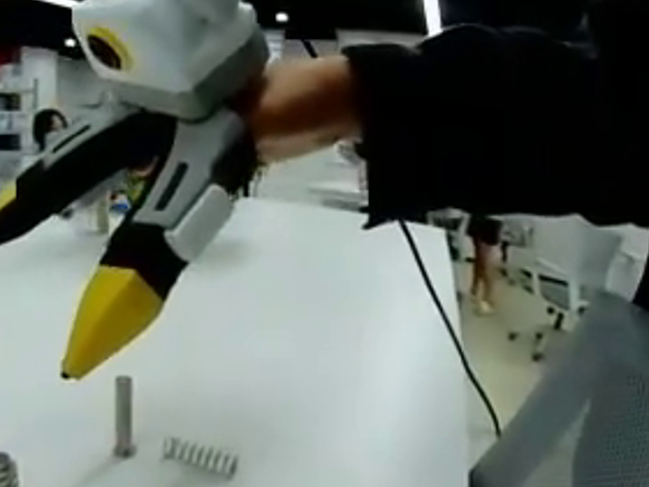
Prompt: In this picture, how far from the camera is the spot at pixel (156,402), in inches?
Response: 14.5

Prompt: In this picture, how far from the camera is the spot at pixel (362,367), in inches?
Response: 19.9

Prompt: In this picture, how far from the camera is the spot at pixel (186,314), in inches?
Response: 23.2

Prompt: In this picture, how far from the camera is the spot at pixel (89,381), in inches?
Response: 14.9

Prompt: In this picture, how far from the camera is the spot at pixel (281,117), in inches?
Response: 9.4

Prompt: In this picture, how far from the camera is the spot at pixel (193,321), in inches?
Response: 22.5

